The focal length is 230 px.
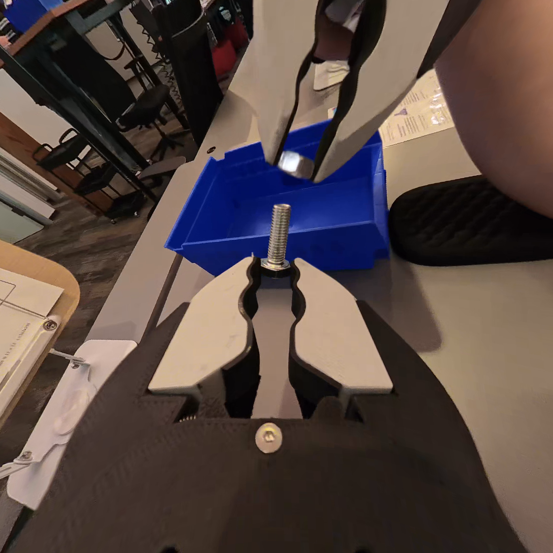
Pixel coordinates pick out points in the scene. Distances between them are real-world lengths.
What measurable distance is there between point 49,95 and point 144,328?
1.748 metres

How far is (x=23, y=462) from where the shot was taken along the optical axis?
0.321 m

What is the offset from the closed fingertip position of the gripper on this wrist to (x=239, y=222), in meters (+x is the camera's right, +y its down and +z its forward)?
(-0.073, -0.099, 0.319)

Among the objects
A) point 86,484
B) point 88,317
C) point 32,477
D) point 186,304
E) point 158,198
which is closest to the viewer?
point 86,484

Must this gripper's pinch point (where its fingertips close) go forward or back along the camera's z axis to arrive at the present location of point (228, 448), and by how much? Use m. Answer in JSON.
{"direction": "back", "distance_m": 0.096}

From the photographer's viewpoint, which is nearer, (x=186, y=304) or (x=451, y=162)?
(x=186, y=304)

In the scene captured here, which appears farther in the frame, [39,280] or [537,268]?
[39,280]

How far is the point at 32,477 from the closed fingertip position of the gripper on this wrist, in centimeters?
49.7

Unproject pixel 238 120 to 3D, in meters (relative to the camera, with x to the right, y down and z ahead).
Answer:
(-0.136, -0.550, 0.818)

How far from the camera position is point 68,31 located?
5.053ft

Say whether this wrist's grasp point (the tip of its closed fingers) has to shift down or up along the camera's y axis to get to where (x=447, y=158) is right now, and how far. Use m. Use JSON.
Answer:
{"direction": "up", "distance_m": 0.171}

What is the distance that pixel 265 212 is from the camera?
44.9 centimetres

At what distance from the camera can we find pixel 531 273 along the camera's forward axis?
0.239 metres

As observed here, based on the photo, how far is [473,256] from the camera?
25.6 centimetres

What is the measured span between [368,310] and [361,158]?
35.9 centimetres

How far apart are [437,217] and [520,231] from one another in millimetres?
77

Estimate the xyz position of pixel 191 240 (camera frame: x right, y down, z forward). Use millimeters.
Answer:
(-137, -58, 375)

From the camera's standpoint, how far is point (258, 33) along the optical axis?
8.7cm

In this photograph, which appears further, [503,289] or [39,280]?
[39,280]

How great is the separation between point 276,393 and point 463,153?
0.433 m

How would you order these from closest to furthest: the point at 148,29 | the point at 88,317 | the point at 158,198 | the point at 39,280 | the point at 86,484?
the point at 86,484 < the point at 39,280 < the point at 158,198 < the point at 88,317 < the point at 148,29

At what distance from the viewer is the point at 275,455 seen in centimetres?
4.8

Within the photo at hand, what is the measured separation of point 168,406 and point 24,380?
12.35 inches

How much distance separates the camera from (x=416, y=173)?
36.1 centimetres

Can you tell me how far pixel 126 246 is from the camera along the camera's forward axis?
2060mm

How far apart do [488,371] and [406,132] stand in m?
0.404

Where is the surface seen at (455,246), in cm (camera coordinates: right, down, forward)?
(20.3, -3.4, 26.3)
